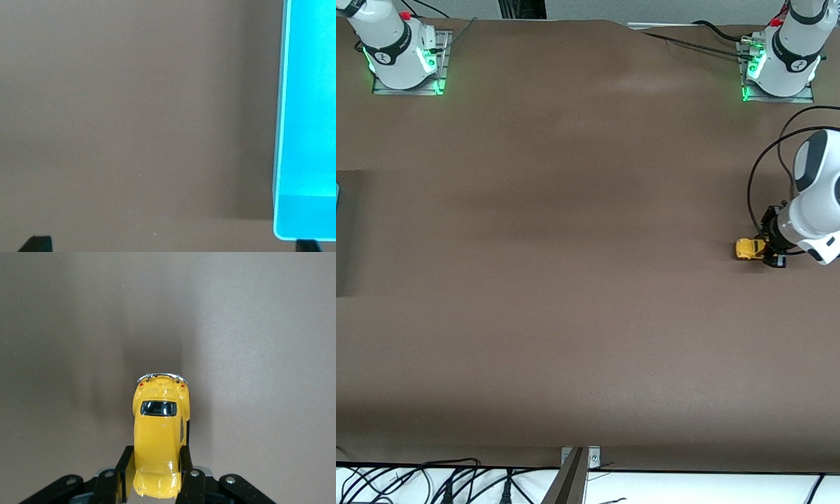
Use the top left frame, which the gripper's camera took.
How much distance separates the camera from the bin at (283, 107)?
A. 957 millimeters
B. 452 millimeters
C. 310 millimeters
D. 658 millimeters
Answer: B. 452 millimeters
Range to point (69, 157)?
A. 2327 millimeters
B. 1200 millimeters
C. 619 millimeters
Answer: C. 619 millimeters
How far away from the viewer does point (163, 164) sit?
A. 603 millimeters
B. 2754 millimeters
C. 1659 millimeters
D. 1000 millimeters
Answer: A. 603 millimeters
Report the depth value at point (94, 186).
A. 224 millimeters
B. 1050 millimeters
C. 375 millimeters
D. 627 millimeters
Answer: D. 627 millimeters
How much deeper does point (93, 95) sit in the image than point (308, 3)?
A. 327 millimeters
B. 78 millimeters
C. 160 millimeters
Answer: B. 78 millimeters
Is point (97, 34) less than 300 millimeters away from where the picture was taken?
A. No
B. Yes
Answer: A. No
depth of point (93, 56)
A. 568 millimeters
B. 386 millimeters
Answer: A. 568 millimeters
